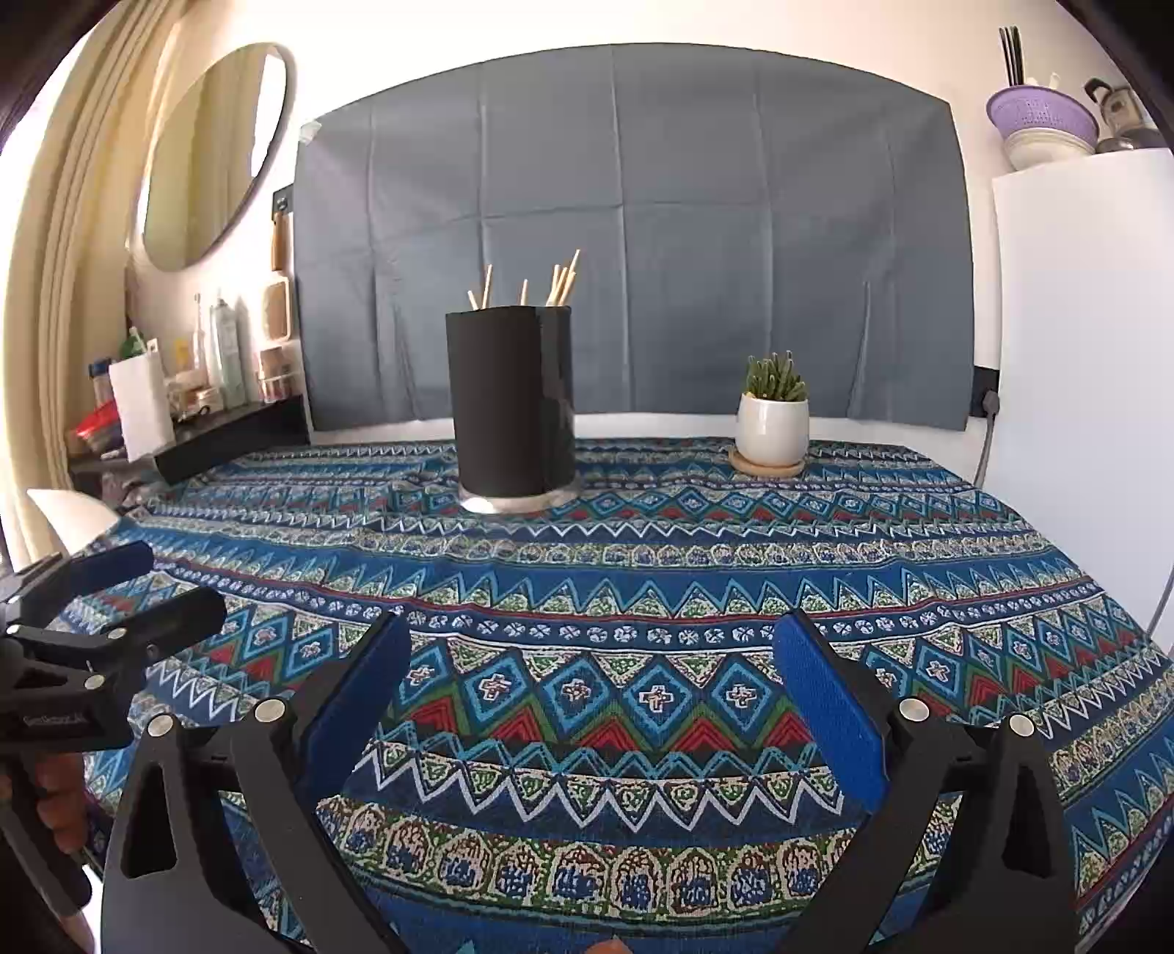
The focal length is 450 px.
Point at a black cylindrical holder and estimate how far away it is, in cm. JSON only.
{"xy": [507, 356], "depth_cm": 32.3}
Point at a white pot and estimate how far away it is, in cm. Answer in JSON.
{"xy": [772, 428], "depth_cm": 40.6}
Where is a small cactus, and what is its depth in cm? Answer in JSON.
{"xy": [772, 379], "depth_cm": 41.0}
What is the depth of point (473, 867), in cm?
10.2
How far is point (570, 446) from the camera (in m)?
0.381
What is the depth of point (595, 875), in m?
0.100
